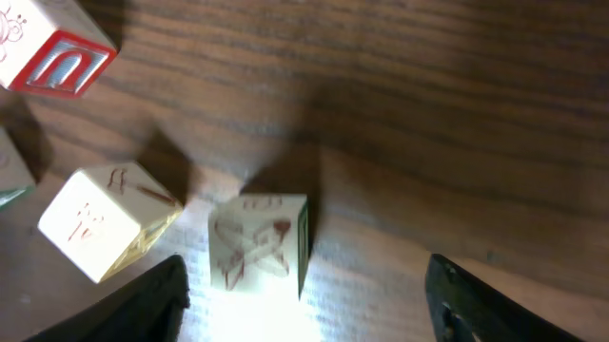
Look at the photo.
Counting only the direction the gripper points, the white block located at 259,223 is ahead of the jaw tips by 0.012 m.
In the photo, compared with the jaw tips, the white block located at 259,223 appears higher.
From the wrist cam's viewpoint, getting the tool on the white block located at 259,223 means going up.
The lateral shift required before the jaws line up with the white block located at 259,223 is 0.014 m left.
